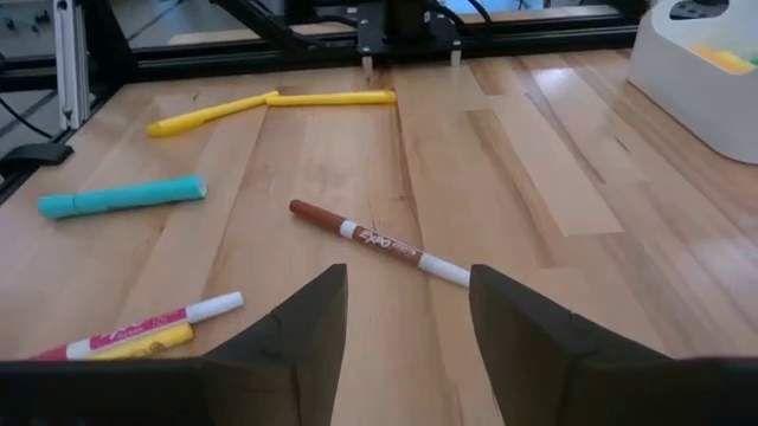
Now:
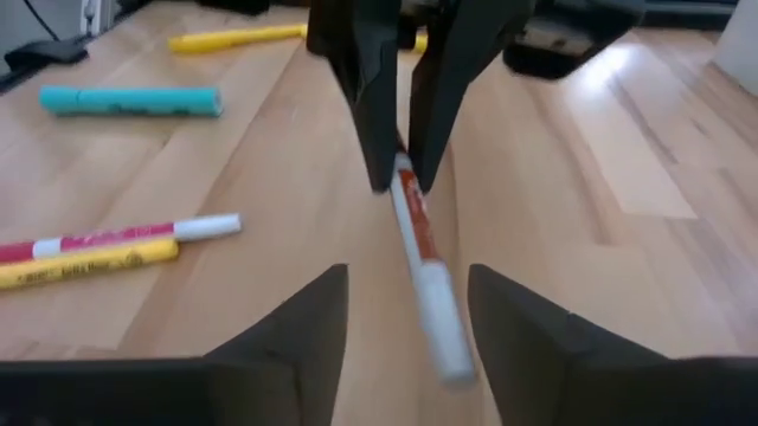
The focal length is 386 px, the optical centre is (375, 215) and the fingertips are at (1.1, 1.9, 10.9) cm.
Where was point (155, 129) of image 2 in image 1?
[150, 217]
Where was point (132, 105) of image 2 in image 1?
[126, 204]
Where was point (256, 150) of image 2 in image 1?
[244, 226]
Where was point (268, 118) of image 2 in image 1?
[250, 192]
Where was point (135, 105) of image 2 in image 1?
[130, 203]
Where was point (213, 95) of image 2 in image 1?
[196, 182]
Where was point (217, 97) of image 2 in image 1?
[200, 183]
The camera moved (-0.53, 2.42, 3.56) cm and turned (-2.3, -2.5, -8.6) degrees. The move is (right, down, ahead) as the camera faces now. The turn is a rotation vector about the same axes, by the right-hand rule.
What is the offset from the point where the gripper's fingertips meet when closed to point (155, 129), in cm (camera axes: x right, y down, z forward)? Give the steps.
In image 1: (150, 217)
Lens distortion: small
With the camera's turn undone = (150, 217) rotated by (2.3, 2.5, 8.6) degrees = (175, 170)
Shift in y = 170 - 129 = 41 px
Pixels from centre = 170 - 215 = -45 px
Depth = (focal length * move down - pixels from centre * move ahead) / shift = (386 * 2.42 - (-45) * 3.56) / 41 = (934.12 - (-160.2)) / 41 = 1094.32 / 41 = 26.7 cm
Right of the camera ~ -15.4 cm
Down from the camera ~ -6.0 cm
Offset = (right, down, depth) - fingertips = (-15.4, -6.0, 26.7) - (1.1, 1.9, 10.9) = (-16.5, -7.9, 15.8) cm
Between the fingers? no
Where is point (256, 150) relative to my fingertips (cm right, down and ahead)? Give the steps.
In image 1: (244, 226)
Lens distortion: small
With the camera's turn undone = (244, 226) rotated by (2.3, 2.5, 8.6) degrees = (263, 192)
Shift in y = 192 - 150 = 42 px
Pixels from centre = 192 - 215 = -23 px
Depth = (focal length * move down - pixels from centre * move ahead) / shift = (386 * 2.42 - (-23) * 3.56) / 42 = (934.12 - (-81.88)) / 42 = 1016 / 42 = 24.2 cm
Right of the camera = (x - centre x) * depth / focal length = (256 - 375) * 24.2 / 386 = -7.5 cm
Down from the camera = (y - centre y) * depth / focal length = (150 - 215) * 24.2 / 386 = -4.1 cm
Offset = (right, down, depth) - fingertips = (-7.5, -4.1, 24.2) - (1.1, 1.9, 10.9) = (-8.6, -6.0, 13.3) cm
Between the fingers? no
